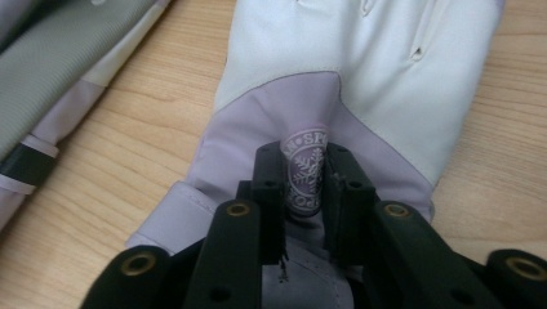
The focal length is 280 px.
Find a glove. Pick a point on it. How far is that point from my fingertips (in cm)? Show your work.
Where the fingertips would meet: pixel (295, 170), depth ≈ 11.2 cm
Glove: pixel (352, 74), depth ≈ 9.9 cm
Ahead = object depth − fingertip depth = 9.9 − 11.2 = -1.3 cm
Right of the fingertips ≈ 2.0 cm
Down from the fingertips ≈ -3.5 cm
Distance = √(ahead² + right² + down²) = √((-1.3)² + 2.0² + (-3.5)²) = 4.2 cm
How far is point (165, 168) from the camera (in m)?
0.141
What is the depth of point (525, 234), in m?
0.106
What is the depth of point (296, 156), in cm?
9.1
